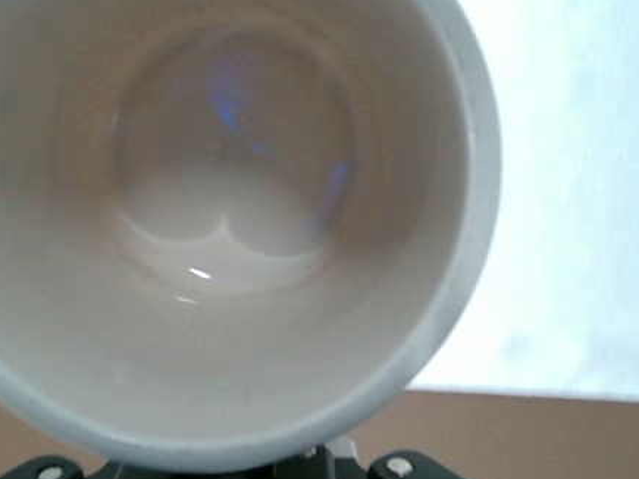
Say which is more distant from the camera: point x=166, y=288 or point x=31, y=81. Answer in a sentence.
Of point x=166, y=288 and point x=31, y=81, the more remote from the camera is point x=166, y=288.
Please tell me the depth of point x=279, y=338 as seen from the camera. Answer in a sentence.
From the viewpoint of this photo, point x=279, y=338 is 128 mm away.
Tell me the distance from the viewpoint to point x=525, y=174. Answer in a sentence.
Relative to the camera, point x=525, y=174 sits at a depth of 275 mm.
